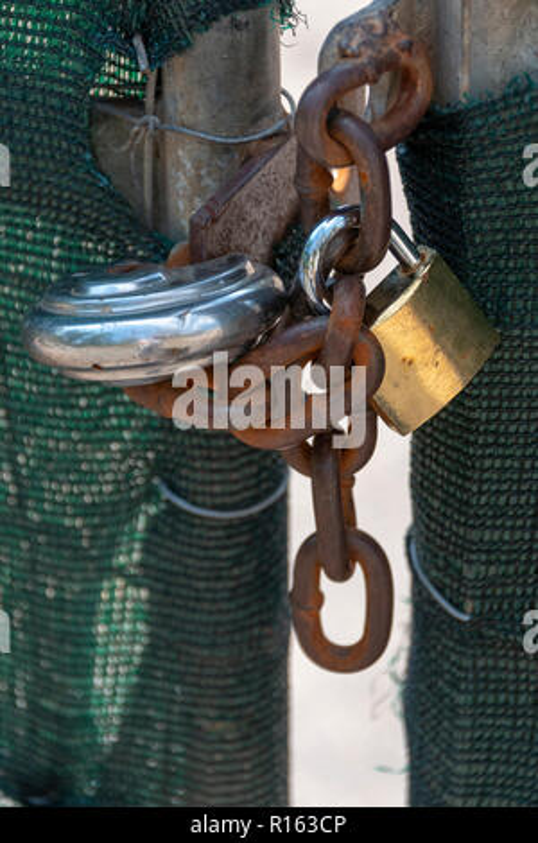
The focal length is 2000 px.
1. How wide does the hand have to open to take the rusted metal link at (368, 191)?
Approx. 0.024 m
2. Give me a length estimate for the rusted metal link at (368, 191).
Approx. 0.044 m
3. Tell me how far into the scene the rusty chain at (339, 329) sits, measured from the camera.
Approx. 0.535 m
4. wondering how long the chrome padlock at (153, 318) is
Approx. 0.073 m
